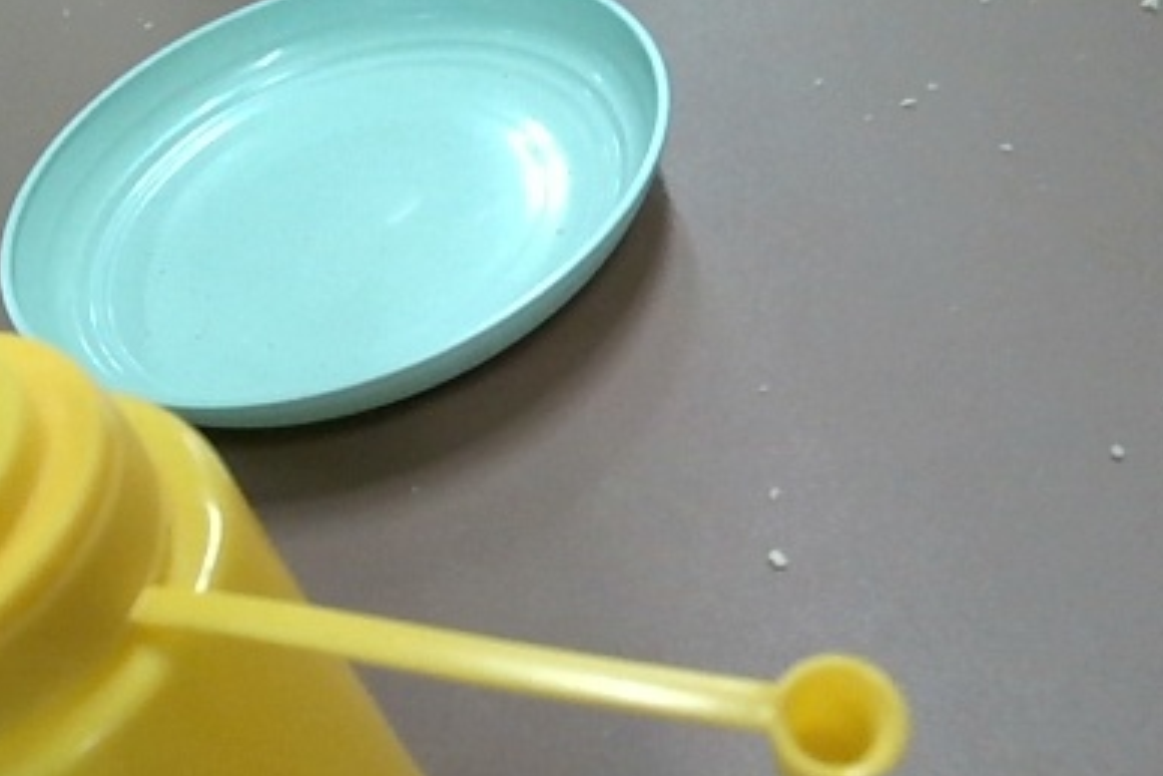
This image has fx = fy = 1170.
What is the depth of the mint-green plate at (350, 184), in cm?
32.5
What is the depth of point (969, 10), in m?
0.351
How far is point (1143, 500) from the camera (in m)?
0.242
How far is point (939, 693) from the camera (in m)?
0.227
